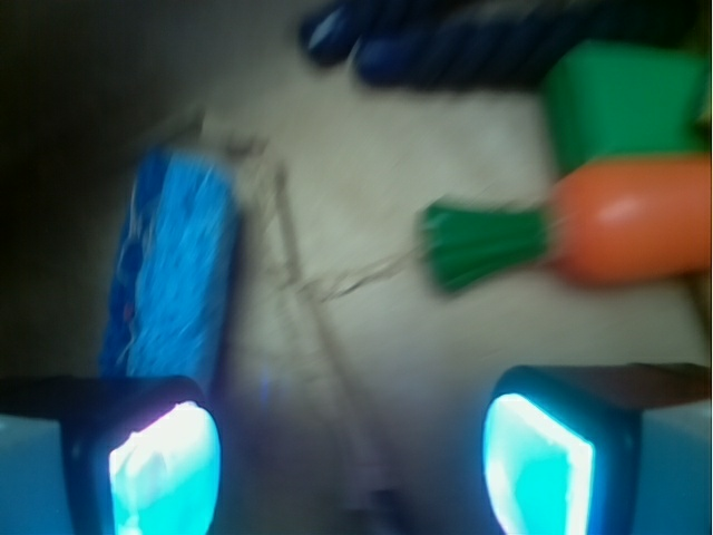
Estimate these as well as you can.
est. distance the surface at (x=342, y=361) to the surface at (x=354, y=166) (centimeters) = 5.6
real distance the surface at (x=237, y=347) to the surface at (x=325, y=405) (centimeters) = 2.8
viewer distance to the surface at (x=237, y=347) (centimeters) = 10.0
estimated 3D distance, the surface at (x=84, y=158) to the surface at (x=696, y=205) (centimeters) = 16.4
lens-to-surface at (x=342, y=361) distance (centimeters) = 10.0
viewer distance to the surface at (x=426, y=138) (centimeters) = 10.7
